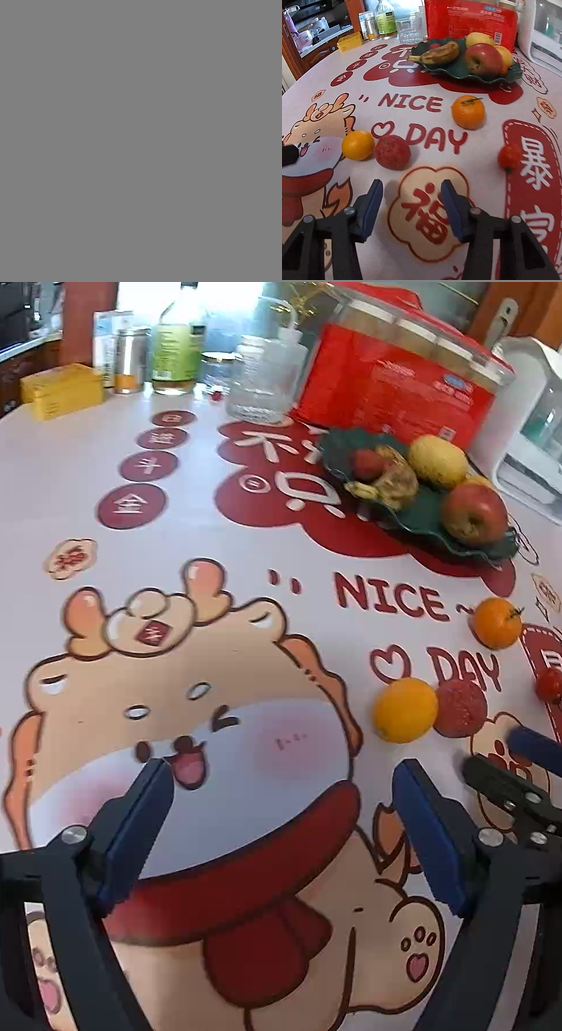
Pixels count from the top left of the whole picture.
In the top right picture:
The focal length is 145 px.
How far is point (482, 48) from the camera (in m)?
0.169
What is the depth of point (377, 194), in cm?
10.2
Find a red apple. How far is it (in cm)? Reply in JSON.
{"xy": [483, 58], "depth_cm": 17.0}
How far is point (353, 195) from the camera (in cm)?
13.2
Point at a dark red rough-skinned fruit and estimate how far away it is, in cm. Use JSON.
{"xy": [392, 152], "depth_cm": 12.5}
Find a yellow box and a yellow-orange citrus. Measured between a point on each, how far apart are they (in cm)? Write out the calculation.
Yellow box: pixel (350, 42), depth ≈ 42.5 cm
Yellow-orange citrus: pixel (358, 145), depth ≈ 13.6 cm
Gap across the image ≈ 44.6 cm
Depth gap = 42.5 - 13.6 = 28.9 cm
Total distance = sqrt(gap across the image^2 + depth gap^2) = sqrt(44.6^2 + 28.9^2) = 53.1 cm
